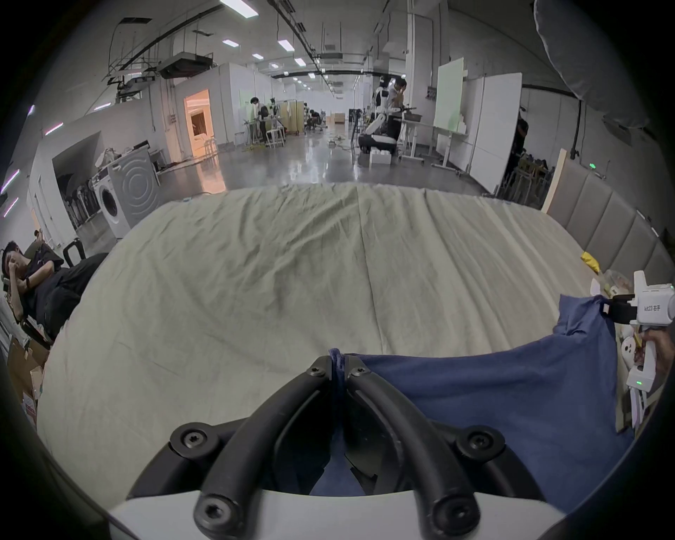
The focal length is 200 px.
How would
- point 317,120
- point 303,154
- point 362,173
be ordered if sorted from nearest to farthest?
point 362,173 → point 303,154 → point 317,120

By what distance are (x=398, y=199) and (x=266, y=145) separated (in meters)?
5.237

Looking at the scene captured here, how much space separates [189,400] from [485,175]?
333.9cm

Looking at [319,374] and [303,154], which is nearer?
[319,374]

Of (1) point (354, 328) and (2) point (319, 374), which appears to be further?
(1) point (354, 328)

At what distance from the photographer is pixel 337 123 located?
5317 millimetres

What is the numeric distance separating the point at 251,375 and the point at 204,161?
5.917m

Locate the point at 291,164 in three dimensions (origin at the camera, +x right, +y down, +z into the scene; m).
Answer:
(-0.759, -1.747, 2.947)

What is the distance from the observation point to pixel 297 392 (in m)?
0.072

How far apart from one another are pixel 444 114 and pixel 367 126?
1498 mm

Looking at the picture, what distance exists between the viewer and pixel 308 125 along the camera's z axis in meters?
5.417

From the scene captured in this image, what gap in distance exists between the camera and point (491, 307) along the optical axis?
277mm

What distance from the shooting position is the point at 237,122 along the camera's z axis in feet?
14.792

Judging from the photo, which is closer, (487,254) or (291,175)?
(487,254)

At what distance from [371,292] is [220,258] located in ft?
0.993

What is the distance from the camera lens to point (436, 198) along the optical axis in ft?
1.959

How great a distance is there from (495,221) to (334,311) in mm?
609

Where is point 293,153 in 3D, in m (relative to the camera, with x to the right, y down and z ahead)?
(-0.897, -2.400, 3.570)

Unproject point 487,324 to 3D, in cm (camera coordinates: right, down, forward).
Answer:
(23.7, 8.5, 25.4)

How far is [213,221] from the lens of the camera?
1.587 ft

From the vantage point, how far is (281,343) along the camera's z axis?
0.241m

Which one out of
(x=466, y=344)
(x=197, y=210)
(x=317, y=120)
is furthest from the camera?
(x=317, y=120)

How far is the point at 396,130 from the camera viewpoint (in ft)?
10.010
